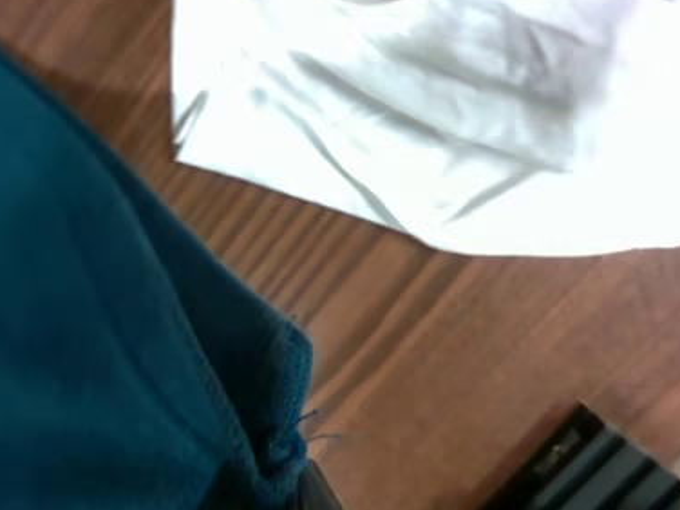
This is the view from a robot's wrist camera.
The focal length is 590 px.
The range from the camera to the spot at (425, 93) is 0.208 meters.
Of the spot at (382, 429) and the spot at (590, 127), the one in front from the camera's view is the spot at (590, 127).
The picture puts the spot at (254, 241) at a depth of 0.232 meters.
Along the camera's viewing axis, the spot at (427, 348) is 0.255 meters out.
From the lens, the spot at (436, 360) is about 0.257 meters away.
